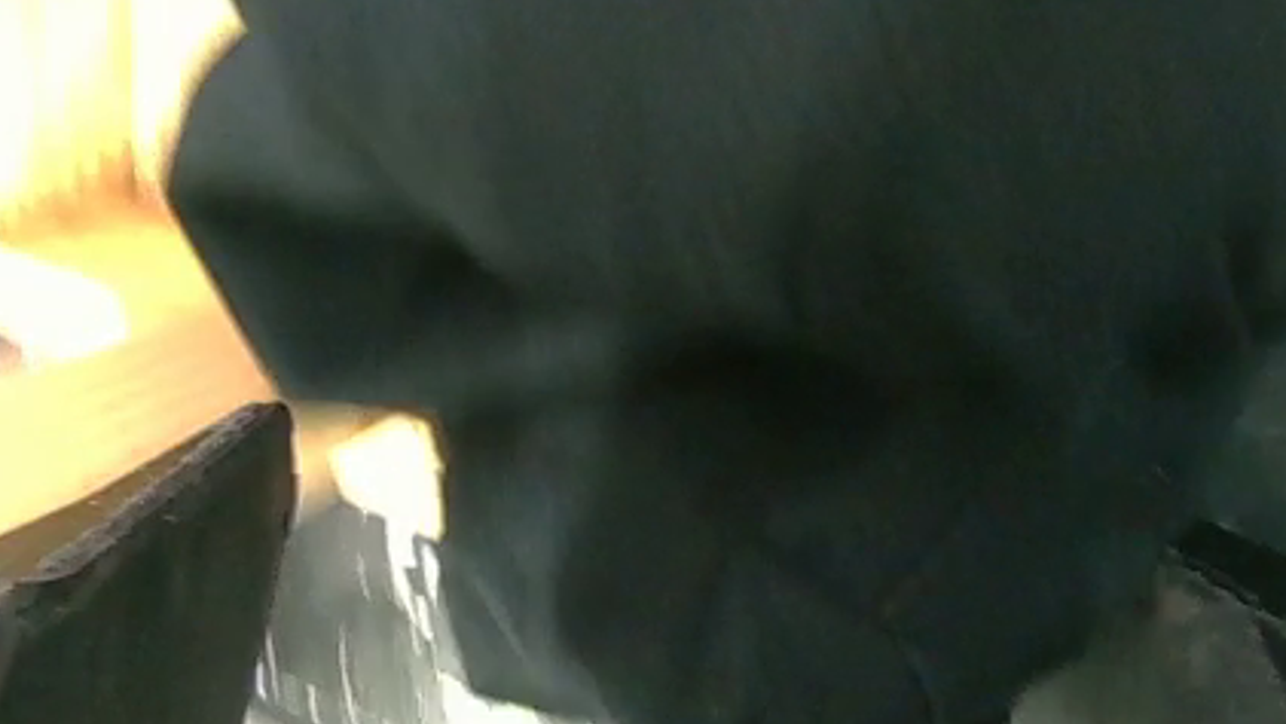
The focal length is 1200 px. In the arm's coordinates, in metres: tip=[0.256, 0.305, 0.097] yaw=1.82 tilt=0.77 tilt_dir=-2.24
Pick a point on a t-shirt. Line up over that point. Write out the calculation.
T-shirt: pixel (865, 4)
Where the gripper would land: (618, 447)
Gap right in the image ≈ 0.029 m
Gap up in the image ≈ 0.054 m
Image right, in the arm's axes = (cos(yaw), sin(yaw)) = (cos(1.82), sin(1.82)) = (-0.247, 0.969)
Image up, in the arm's axes = (-sin(yaw), cos(yaw)) = (-0.969, -0.247)
Move = gap right × image right + gap up × image up = 0.029 × (-0.247, 0.969) + 0.054 × (-0.969, -0.247) = (-0.059, 0.015) m
Target = tip + move = (0.256, 0.305) + (-0.059, 0.015) = (0.197, 0.320) m
Length of the move = √((-0.059)² + 0.015²) = 0.061 m
Lined up before moving (within 0.02 m)? 0.061 ≥ 0.02, so no
